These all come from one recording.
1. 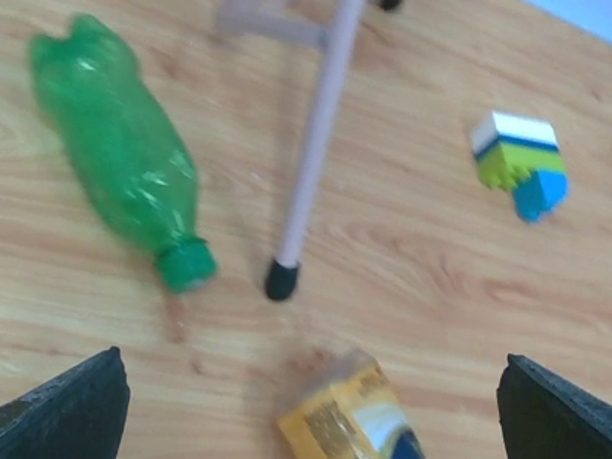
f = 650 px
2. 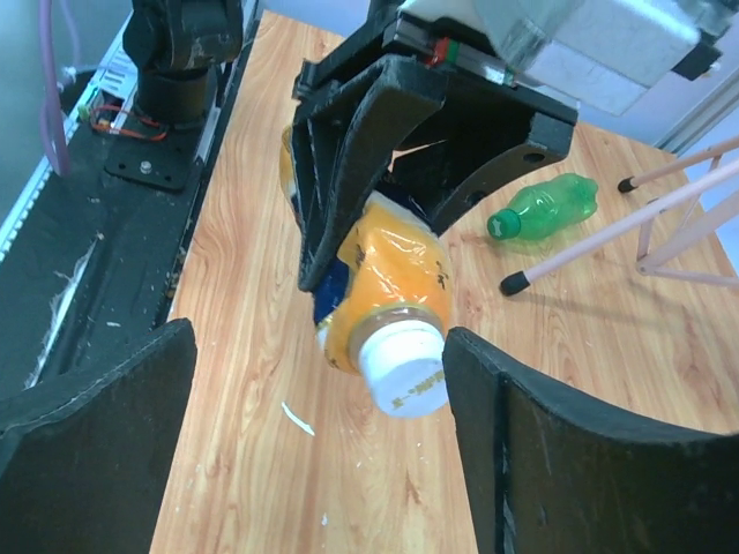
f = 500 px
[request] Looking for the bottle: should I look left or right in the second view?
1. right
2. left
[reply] 1
